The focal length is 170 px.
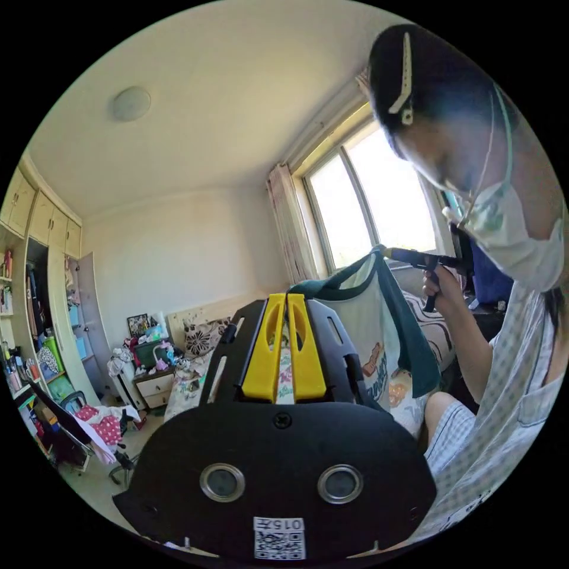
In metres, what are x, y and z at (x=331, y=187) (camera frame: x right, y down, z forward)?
(0.524, -1.226, 1.727)

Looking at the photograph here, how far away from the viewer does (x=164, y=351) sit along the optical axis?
5.007 ft

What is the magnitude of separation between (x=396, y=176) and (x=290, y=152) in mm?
1375

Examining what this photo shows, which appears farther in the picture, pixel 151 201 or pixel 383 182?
pixel 151 201

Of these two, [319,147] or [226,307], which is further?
[226,307]

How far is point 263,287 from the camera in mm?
2477

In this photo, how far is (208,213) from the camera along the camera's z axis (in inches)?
84.85

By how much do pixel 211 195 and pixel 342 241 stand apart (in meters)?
2.06

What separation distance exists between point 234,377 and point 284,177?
2.39 metres

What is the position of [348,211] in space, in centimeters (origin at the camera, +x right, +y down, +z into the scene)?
(66.4, -86.7, 163.7)

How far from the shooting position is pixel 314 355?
74mm

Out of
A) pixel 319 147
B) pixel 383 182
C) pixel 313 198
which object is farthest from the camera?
pixel 313 198

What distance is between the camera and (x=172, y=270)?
6.285ft

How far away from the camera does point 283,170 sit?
1.90 metres

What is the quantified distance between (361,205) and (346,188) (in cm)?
33.1

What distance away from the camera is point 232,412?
0.153 ft

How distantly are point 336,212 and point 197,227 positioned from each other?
1891 mm

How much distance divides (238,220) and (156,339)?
1994 mm

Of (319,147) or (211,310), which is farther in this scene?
(211,310)

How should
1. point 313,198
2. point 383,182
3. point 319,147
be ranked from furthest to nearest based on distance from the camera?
point 313,198 > point 319,147 > point 383,182

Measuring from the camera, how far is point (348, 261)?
1852 millimetres

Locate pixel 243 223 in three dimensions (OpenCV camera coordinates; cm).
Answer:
(-67.9, -103.1, 238.1)

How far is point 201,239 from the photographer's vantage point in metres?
2.11
